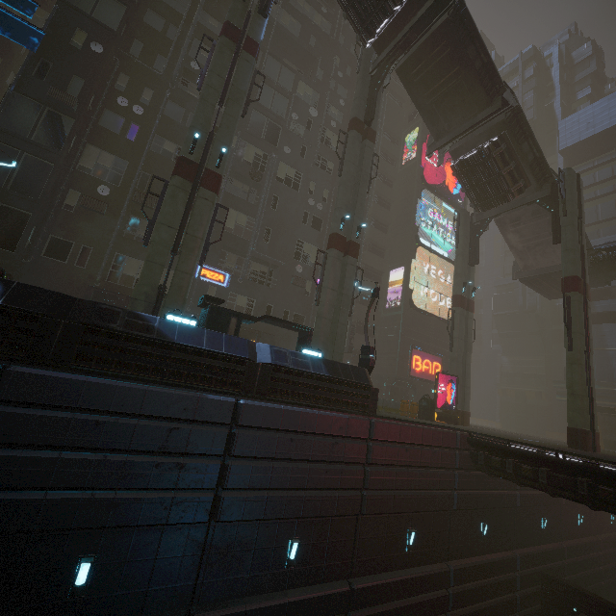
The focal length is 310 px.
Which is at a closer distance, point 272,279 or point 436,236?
point 272,279

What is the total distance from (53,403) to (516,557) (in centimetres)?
2327

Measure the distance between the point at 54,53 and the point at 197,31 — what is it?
11.0 metres

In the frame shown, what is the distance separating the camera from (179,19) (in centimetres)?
2284

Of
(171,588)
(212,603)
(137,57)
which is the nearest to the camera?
(171,588)

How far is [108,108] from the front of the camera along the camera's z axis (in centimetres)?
1956

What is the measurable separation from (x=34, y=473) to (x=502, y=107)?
2965cm

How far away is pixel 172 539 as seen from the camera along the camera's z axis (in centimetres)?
892

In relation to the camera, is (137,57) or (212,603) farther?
(137,57)

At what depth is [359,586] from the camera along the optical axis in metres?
11.7

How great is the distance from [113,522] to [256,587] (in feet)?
17.0

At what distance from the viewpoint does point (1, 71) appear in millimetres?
24250

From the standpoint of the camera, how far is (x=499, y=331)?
50.9 m

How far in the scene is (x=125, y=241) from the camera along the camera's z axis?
62.6 feet

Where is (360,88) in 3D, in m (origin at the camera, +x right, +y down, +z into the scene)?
(3.76, -15.75, 22.06)

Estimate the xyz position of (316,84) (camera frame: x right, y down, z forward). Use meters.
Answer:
(0.77, -21.18, 29.16)

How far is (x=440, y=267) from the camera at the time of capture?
3366 centimetres

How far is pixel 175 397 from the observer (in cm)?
925

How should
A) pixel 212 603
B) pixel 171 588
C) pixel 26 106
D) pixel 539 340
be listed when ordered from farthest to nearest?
pixel 539 340
pixel 26 106
pixel 212 603
pixel 171 588

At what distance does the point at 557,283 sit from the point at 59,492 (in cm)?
3667

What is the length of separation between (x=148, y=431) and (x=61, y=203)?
16.1m

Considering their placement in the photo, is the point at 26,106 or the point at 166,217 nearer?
the point at 166,217

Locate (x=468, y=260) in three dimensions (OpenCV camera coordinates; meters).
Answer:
(13.92, -4.14, 26.75)
